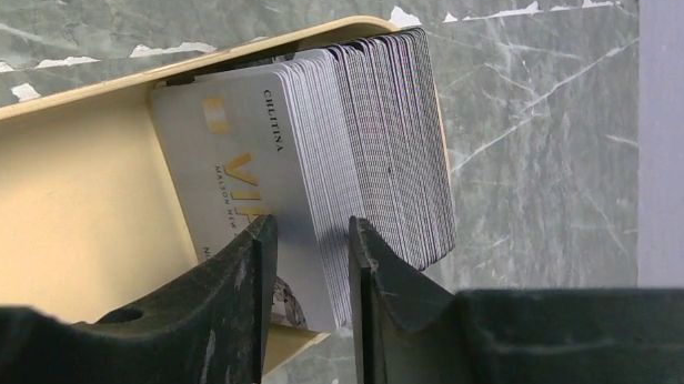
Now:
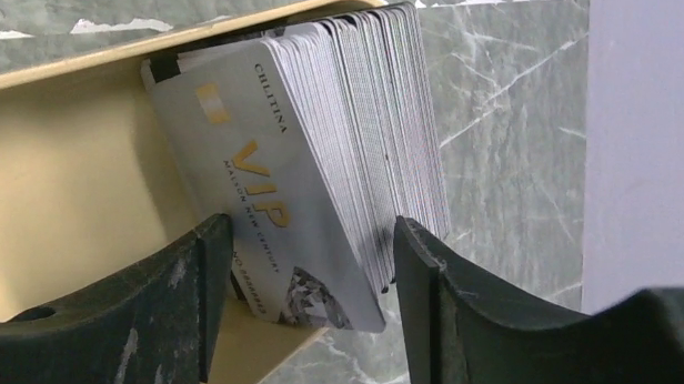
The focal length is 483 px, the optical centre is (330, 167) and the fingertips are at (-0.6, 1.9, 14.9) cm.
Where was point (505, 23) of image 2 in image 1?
[543, 33]
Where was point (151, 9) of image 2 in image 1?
[197, 33]
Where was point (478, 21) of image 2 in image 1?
[512, 32]
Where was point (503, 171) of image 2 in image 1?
[543, 179]
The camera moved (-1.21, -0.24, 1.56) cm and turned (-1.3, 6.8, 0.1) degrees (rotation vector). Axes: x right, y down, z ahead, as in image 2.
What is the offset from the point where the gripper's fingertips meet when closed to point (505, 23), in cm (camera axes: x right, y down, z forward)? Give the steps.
In image 1: (543, 33)
Lens distortion: small
Without the rotation = (543, 33) rotated by (1.3, -6.8, -0.1) degrees = (479, 27)
Parallax in x = 479 − 505 = -26 px
Pixels from centre = 479 − 330 = 149 px
Depth = (focal length × move right − pixels from centre × move ahead) ÷ parallax = (483 × (-1.21) − 149 × 1.56) ÷ (-26) = (-584.43 − 232.44) ÷ (-26) = -816.87 ÷ (-26) = 31.4 cm
Right of the camera = (x − centre x) × depth ÷ focal length = (505 − 330) × 31.4 ÷ 483 = 11.4 cm
Down from the camera = (y − centre y) × depth ÷ focal length = (23 − 167) × 31.4 ÷ 483 = -9.4 cm
From the fingertips = (right, down, depth) − fingertips = (11.4, -9.4, 31.4) − (-0.6, 1.9, 14.9) = (12.0, -11.3, 16.5) cm
Between the fingers? no
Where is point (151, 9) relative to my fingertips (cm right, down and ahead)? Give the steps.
In image 1: (197, 33)
Lens distortion: small
Without the rotation = (197, 33) rotated by (1.3, -6.8, -0.1) degrees = (132, 16)
Parallax in x = 132 − 151 = -19 px
Pixels from centre = 132 − 330 = -198 px
Depth = (focal length × move right − pixels from centre × move ahead) ÷ parallax = (483 × (-1.21) − (-198) × 1.56) ÷ (-19) = (-584.43 − (-308.88)) ÷ (-19) = -275.55 ÷ (-19) = 14.5 cm
Right of the camera = (x − centre x) × depth ÷ focal length = (151 − 330) × 14.5 ÷ 483 = -5.4 cm
Down from the camera = (y − centre y) × depth ÷ focal length = (9 − 167) × 14.5 ÷ 483 = -4.7 cm
From the fingertips = (right, down, depth) − fingertips = (-5.4, -4.7, 14.5) − (-0.6, 1.9, 14.9) = (-4.8, -6.6, -0.4) cm
Between the fingers? no
